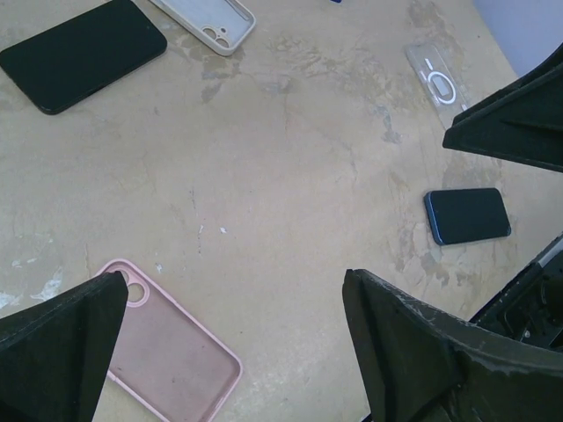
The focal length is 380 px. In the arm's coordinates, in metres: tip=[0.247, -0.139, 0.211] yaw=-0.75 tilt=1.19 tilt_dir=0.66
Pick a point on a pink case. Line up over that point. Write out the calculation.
Pink case: at (176, 367)
Where the gripper would land: (160, 314)
Offset right in the image ≈ 0.017 m
Offset up in the image ≈ -0.043 m
Image right, in the arm's axes = (cos(yaw), sin(yaw)) = (cos(-0.75), sin(-0.75)) = (0.732, -0.682)
Image up, in the arm's axes = (-sin(yaw), cos(yaw)) = (0.682, 0.732)
Move = offset right · image right + offset up · image up = 0.017 · (0.732, -0.682) + (-0.043) · (0.682, 0.732) = (-0.017, -0.043) m
New position = tip + move = (0.247, -0.139) + (-0.017, -0.043) = (0.230, -0.182) m
Distance to move = √((-0.017)² + (-0.043)²) = 0.046 m
Lined up before the move (within 0.02 m)? 0.046 ≥ 0.02, so no
